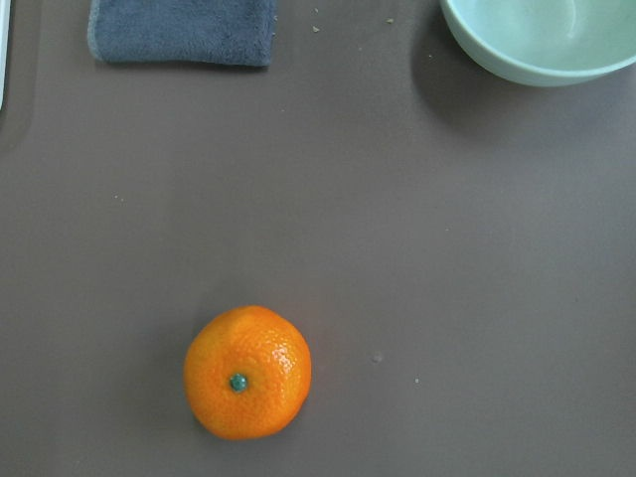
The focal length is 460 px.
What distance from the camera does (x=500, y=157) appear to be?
0.29m

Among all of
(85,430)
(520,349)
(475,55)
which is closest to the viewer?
(475,55)

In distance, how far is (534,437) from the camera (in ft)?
0.90

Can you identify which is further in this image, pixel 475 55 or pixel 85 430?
pixel 85 430

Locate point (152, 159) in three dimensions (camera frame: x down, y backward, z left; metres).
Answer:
(-0.053, -0.313, 0.113)

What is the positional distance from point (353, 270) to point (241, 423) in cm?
11.2

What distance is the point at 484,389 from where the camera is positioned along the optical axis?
28.1cm

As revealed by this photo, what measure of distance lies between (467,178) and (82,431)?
0.984ft

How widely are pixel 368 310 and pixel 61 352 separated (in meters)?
0.21

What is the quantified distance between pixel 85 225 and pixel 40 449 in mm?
152

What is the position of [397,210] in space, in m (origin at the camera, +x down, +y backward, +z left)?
(-0.017, -0.294, -0.051)

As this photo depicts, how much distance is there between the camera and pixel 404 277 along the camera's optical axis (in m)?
0.29

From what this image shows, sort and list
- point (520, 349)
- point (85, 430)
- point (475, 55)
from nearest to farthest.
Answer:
point (475, 55), point (520, 349), point (85, 430)

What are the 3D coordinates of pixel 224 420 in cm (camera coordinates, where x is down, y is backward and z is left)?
(9.6, -23.9, 4.9)

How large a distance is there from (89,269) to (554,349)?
30.4cm

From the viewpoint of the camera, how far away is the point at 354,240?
29.5cm

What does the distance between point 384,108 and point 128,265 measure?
200 millimetres

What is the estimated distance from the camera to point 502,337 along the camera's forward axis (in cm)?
28.2

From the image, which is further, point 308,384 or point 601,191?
point 601,191

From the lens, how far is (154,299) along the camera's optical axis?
30.5 cm

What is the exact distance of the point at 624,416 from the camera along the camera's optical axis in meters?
0.27

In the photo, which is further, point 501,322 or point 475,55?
point 501,322

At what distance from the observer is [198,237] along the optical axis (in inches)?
12.03
